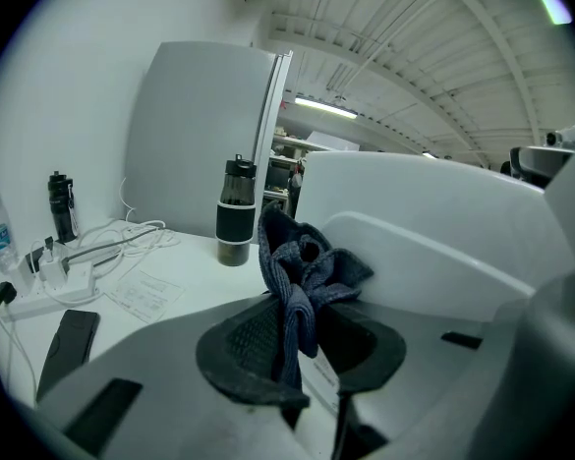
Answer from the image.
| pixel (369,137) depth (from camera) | 306.4 centimeters |
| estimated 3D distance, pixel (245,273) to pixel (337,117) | 402.4 centimeters |
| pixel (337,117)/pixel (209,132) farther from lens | pixel (337,117) |
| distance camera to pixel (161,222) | 43.5 centimeters |
